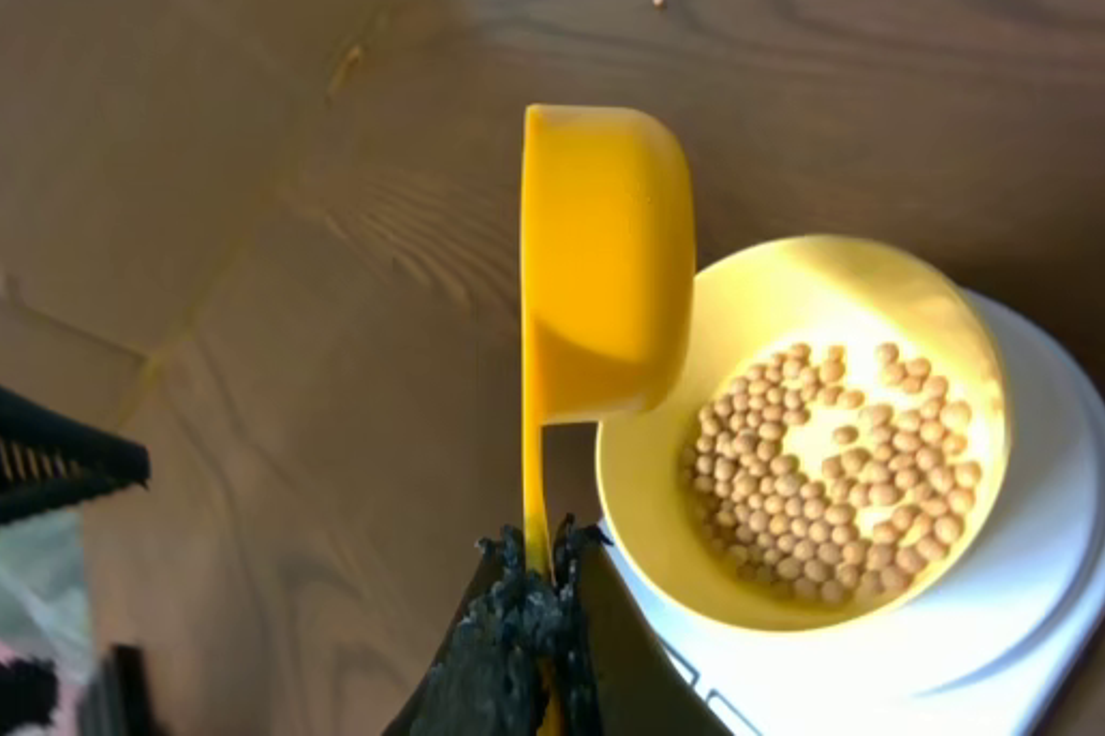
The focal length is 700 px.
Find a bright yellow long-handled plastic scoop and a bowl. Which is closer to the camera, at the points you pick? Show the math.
Bright yellow long-handled plastic scoop: at (608, 241), depth ≈ 11.0 cm
Bowl: at (822, 288), depth ≈ 22.5 cm
Depths: 11.0 < 22.5
Closer to the camera: bright yellow long-handled plastic scoop
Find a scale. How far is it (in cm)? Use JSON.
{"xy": [951, 664], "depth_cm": 18.7}
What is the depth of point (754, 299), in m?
0.24
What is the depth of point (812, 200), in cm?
32.3
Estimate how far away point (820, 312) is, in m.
0.23
